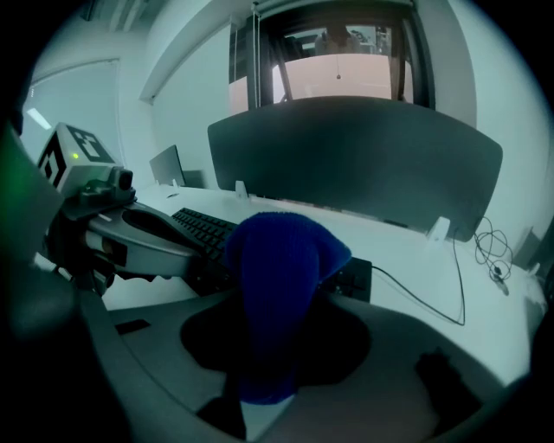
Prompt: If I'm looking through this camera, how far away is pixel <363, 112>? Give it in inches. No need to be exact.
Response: 7 in, roughly.

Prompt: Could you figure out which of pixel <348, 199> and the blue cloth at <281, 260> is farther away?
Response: Pixel <348, 199> is the farther one.

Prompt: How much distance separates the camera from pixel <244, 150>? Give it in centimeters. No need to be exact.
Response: About 33 cm from the camera.

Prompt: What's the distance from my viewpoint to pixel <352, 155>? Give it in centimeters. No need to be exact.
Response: It's about 22 cm away.

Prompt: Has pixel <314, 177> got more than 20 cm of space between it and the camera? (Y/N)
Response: Y.

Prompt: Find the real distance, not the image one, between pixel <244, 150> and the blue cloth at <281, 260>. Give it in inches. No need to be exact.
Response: About 14 in apart.

